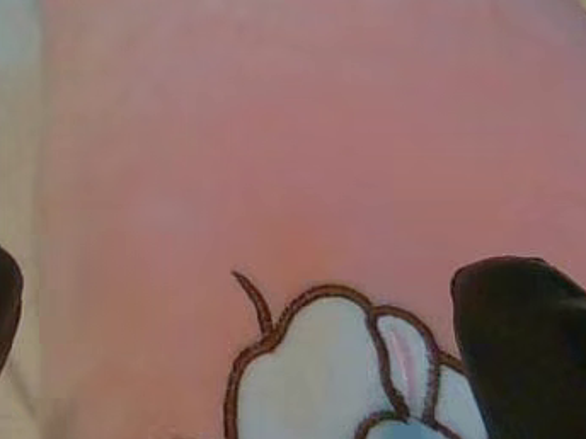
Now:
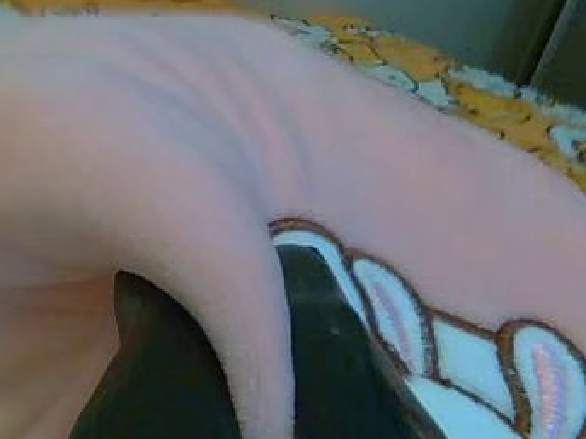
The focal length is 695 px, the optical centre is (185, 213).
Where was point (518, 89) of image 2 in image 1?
out of view
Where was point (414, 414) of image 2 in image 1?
on the gripper
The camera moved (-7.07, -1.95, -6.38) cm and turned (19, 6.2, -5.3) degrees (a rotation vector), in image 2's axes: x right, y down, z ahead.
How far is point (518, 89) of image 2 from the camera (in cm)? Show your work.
Same point in image 1: out of view, so can't triangulate
Depth ≈ 116.0 cm
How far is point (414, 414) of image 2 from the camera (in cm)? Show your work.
Same point in image 1: it moves with the camera, so can't triangulate
Depth ≈ 6.1 cm
